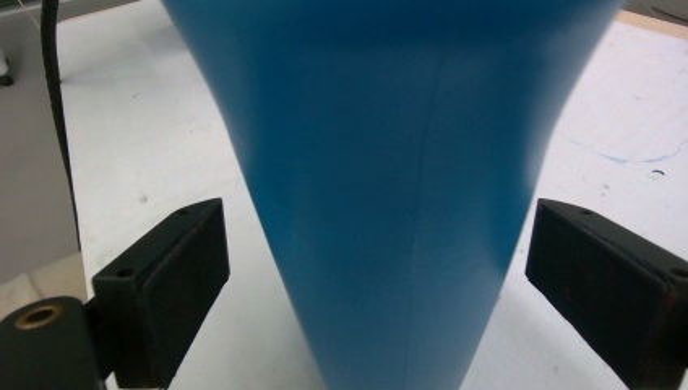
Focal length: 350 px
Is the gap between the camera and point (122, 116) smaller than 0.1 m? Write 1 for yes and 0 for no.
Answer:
0
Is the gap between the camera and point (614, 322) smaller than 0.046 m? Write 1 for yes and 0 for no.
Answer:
0
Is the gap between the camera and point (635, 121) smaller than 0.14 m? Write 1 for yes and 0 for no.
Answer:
0
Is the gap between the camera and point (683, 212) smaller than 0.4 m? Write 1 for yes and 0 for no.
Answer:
1
